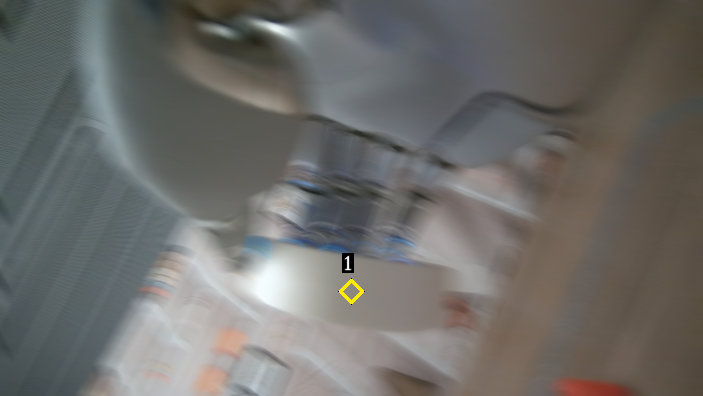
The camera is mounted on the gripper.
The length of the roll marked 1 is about 3.5 inches.
